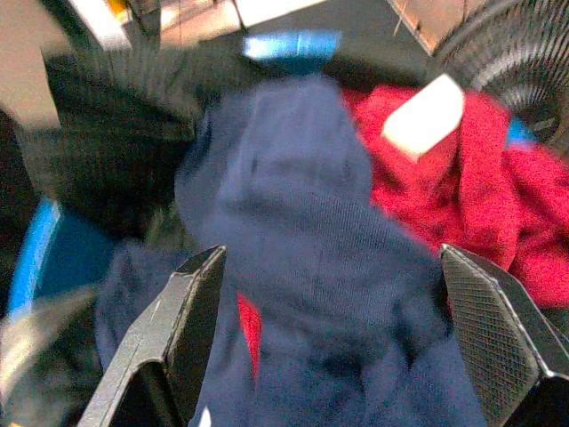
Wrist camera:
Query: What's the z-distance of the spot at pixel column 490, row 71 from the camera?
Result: Around 43.6 cm.
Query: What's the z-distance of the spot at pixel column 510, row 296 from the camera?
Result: Around 7.8 cm.
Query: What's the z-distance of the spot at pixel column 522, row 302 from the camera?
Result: Around 7.7 cm.
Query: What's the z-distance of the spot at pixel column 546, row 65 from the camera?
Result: Around 43.0 cm.
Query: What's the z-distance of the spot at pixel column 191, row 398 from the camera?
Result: Around 8.0 cm.
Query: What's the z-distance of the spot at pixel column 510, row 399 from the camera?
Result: Around 7.5 cm.
